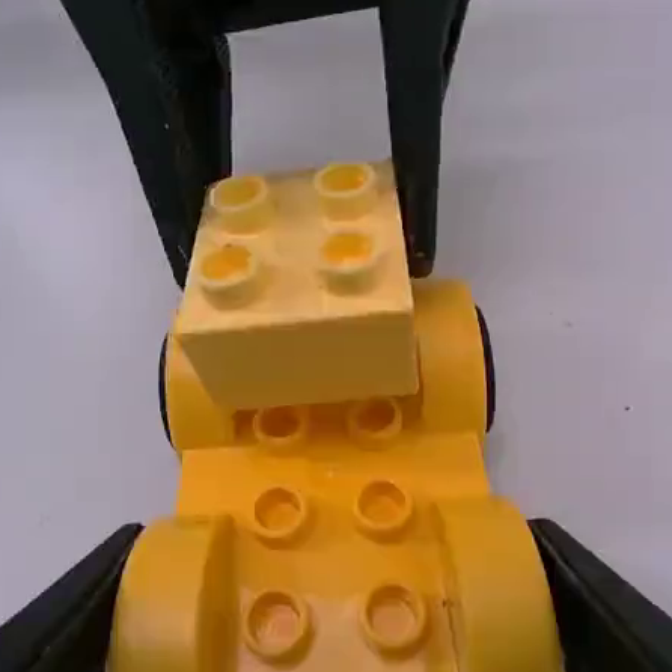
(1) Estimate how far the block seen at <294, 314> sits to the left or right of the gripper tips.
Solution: 7 millimetres to the left
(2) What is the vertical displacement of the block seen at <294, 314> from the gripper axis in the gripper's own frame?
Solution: 41 millimetres up
